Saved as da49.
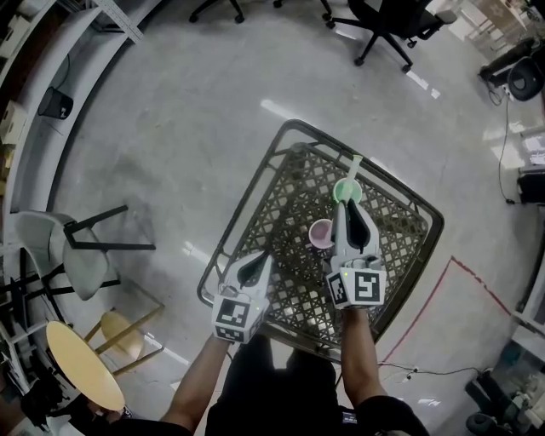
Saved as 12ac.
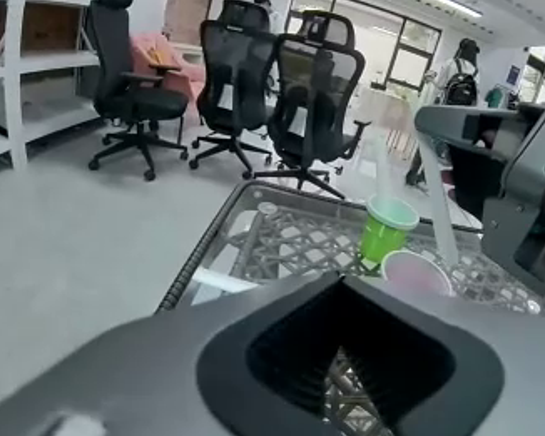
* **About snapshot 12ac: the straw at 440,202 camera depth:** 0.2 metres
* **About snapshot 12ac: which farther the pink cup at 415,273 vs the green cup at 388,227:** The green cup
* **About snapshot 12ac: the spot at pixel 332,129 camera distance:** 1.3 metres
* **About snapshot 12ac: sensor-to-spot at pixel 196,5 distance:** 3.1 metres
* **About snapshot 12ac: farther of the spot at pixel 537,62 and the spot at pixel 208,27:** The spot at pixel 537,62
